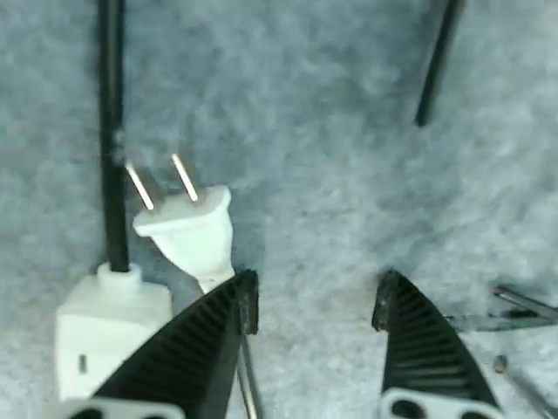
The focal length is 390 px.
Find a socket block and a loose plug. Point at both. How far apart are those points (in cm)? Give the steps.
Socket block: at (104, 337), depth ≈ 11.6 cm
Loose plug: at (188, 223), depth ≈ 10.5 cm
Gap across the image ≈ 4.4 cm
Depth gap = 11.6 − 10.5 = 1.1 cm
Distance = √(gap across the image² + depth gap²) = √(4.4² + 1.1²) = 4.5 cm
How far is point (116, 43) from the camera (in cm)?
8.6
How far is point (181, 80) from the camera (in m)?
0.090
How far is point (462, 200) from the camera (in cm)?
10.2
